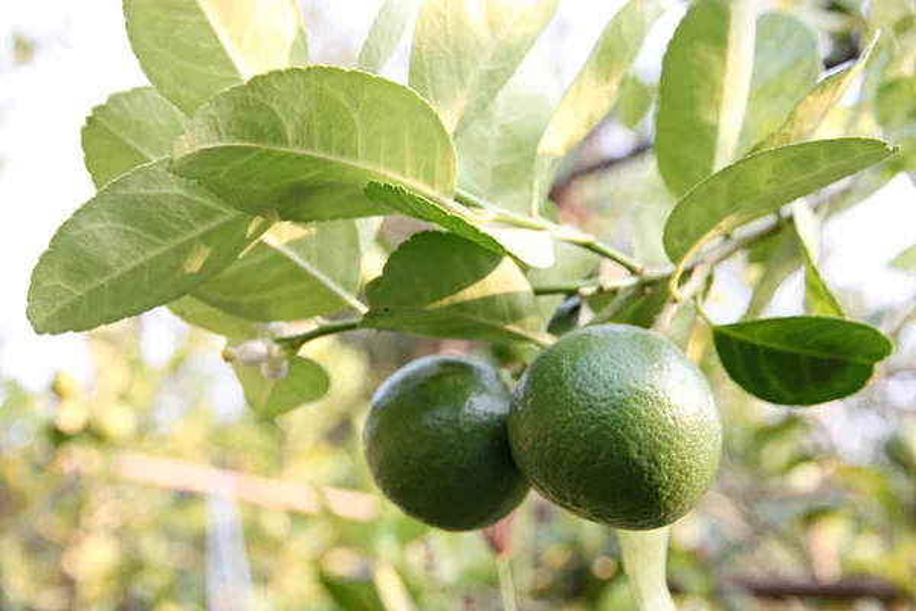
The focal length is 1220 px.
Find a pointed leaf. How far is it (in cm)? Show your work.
Position in the image: (316, 145)
Edge pixels: (176, 145), (451, 142)
Size in pixels = √((451 − 176)² + (145 − 142)²) = 275 px
True size ≈ 5.7 cm
Distance from the camera = focal length × true size / size in pixels = 1220 × 5.7 / 275 = 25.3 cm
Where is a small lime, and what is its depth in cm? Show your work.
Position in the image: (445, 443)
Edge pixels: (412, 362), (477, 527)
Size in pixels = √((477 − 412)² + (527 − 362)²) = 177 px
True size ≈ 4.4 cm
Distance from the camera = focal length × true size / size in pixels = 1220 × 4.4 / 177 = 30.3 cm
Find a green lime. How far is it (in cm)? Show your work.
Position in the image: (617, 428)
Edge pixels: (524, 375), (712, 483)
Size in pixels = √((712 − 524)² + (483 − 375)²) = 217 px
True size ≈ 4.8 cm
Distance from the camera = focal length × true size / size in pixels = 1220 × 4.8 / 217 = 27.0 cm
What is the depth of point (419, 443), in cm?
30.3
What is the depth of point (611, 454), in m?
0.268
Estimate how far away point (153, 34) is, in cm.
25.7
